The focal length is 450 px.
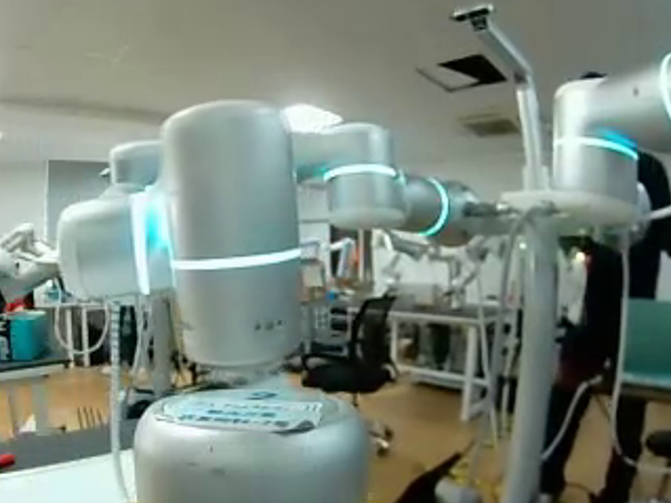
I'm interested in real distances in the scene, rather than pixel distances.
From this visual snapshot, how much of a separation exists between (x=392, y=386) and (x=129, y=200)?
3.789 meters

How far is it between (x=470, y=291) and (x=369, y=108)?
1.944 meters

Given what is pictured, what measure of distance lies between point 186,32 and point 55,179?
293.5 centimetres

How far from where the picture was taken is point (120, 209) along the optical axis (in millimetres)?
384

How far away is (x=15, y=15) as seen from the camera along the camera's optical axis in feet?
6.249

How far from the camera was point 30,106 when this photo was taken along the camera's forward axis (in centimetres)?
311.5

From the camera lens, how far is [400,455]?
2.334 m

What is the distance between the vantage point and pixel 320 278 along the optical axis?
4.540m

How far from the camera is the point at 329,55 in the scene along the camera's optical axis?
311.1cm

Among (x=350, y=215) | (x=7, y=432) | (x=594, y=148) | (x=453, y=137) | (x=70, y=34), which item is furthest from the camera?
(x=453, y=137)

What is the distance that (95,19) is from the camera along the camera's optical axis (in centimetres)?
222.9

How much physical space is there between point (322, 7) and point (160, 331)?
2.162 meters

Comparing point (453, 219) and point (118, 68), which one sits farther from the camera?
point (118, 68)

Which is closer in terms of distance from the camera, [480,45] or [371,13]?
[371,13]

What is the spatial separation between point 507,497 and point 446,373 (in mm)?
2731

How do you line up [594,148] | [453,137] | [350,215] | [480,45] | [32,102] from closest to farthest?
[594,148], [350,215], [480,45], [32,102], [453,137]

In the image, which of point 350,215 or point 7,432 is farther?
point 7,432

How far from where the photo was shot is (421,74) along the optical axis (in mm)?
3400

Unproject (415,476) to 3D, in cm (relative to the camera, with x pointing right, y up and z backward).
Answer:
(45.1, -113.7, -207.2)

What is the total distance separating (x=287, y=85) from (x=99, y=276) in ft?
11.707

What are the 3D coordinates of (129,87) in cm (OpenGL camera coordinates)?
(-165.6, 145.0, -329.6)

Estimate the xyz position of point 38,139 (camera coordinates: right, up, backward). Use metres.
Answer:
(-2.983, 1.290, -3.790)

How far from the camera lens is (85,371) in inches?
153.72
